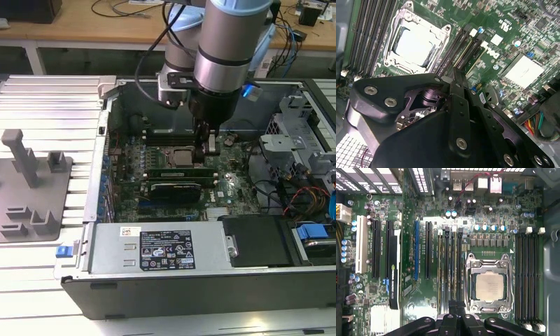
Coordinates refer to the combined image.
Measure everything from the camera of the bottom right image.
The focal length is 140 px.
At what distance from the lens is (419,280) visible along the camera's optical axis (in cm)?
22.0

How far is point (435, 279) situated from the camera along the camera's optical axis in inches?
8.64

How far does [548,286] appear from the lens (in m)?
0.21

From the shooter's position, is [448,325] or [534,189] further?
[534,189]

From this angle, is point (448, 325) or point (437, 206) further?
point (437, 206)

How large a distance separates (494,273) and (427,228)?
0.412 feet

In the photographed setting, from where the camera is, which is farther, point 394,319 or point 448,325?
point 394,319

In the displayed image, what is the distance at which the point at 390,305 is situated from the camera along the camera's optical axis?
0.15 meters

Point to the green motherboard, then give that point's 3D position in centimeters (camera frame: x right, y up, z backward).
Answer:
(423, 213), at (-3.8, 6.5, -22.2)

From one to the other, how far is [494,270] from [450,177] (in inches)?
6.05

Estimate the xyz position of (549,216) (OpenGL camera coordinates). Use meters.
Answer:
(0.159, 0.059, -0.213)

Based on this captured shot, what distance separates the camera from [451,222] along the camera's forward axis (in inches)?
8.76

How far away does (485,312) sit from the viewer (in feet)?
0.71

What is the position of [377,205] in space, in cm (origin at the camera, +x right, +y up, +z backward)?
(-11.2, 7.8, -21.9)

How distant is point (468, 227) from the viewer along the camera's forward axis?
22.3cm

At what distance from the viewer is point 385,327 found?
20.7 centimetres

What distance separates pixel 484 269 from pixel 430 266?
8.3 cm

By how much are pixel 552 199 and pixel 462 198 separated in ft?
0.44
